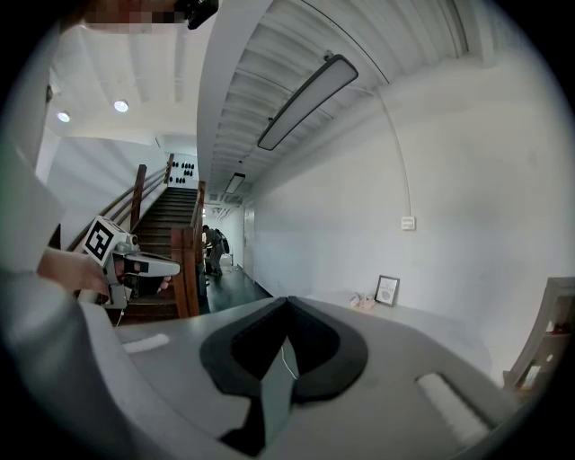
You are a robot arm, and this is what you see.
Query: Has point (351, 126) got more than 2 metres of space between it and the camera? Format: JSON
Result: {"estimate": false}
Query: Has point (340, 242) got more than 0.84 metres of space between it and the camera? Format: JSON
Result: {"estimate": true}
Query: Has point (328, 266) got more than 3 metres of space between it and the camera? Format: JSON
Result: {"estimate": false}
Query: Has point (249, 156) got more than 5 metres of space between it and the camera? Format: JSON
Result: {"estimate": false}
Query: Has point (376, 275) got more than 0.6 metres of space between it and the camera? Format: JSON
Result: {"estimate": true}
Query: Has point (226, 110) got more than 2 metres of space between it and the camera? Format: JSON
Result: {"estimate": false}
